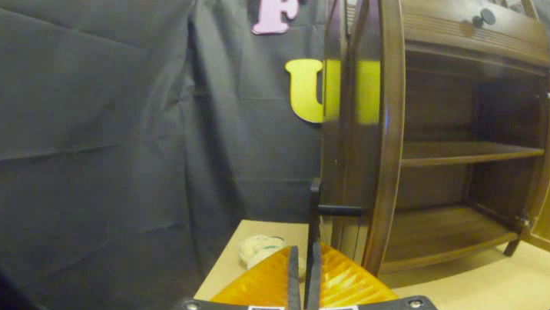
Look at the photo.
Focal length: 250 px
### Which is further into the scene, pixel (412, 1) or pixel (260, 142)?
pixel (260, 142)

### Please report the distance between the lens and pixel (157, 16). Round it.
88 centimetres

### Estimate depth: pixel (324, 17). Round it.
108 centimetres

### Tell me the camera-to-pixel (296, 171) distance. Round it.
118 centimetres

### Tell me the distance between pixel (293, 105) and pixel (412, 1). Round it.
84 centimetres

